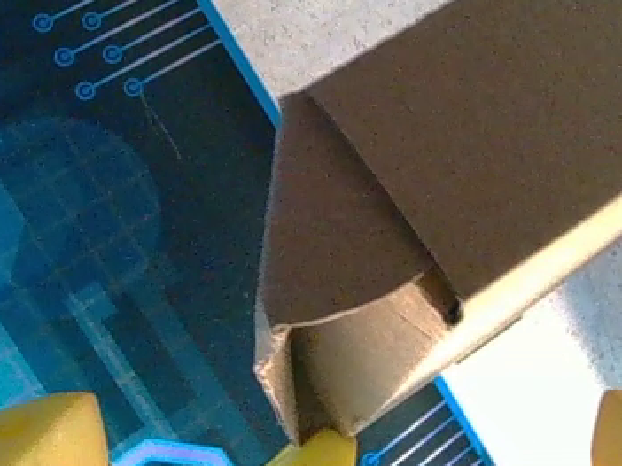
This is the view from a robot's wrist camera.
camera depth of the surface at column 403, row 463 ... 713 millimetres
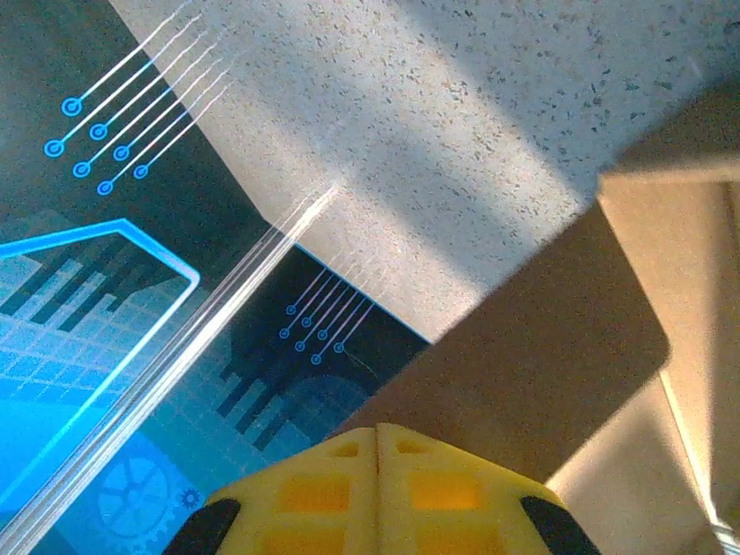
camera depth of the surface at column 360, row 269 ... 588 millimetres
